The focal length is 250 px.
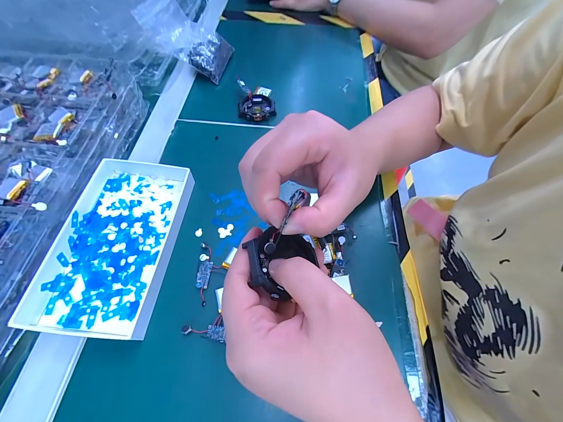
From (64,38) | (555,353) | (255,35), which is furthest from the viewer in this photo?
(255,35)

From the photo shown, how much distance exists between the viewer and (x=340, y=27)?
48.5 centimetres

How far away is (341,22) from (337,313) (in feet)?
1.859

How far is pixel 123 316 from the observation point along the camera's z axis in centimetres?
22.5

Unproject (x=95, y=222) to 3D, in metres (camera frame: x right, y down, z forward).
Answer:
(-0.199, 0.012, 0.265)

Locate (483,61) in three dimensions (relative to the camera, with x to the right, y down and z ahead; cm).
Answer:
(19.4, -14.4, 23.8)

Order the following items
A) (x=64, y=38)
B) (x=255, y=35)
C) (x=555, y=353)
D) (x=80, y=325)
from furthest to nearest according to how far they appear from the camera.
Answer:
(x=255, y=35)
(x=64, y=38)
(x=80, y=325)
(x=555, y=353)

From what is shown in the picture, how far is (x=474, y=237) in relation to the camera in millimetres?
236

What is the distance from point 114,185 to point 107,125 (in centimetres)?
7.7

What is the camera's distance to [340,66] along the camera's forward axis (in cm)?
52.3

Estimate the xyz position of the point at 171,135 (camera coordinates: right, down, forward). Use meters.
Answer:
(-0.151, -0.104, 0.339)

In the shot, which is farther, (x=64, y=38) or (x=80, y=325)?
(x=64, y=38)

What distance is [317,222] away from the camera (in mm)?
147

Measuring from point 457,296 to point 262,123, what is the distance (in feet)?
1.016

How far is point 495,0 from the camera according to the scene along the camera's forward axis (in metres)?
0.385

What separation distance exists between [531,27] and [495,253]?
0.188 meters

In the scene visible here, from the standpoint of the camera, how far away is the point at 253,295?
0.452 ft

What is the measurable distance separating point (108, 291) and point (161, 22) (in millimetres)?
385

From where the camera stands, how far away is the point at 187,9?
475mm

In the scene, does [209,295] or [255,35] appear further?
[255,35]

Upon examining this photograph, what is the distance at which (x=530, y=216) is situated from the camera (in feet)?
0.636

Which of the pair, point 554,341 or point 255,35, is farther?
point 255,35

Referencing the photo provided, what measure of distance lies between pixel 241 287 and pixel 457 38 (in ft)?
1.819
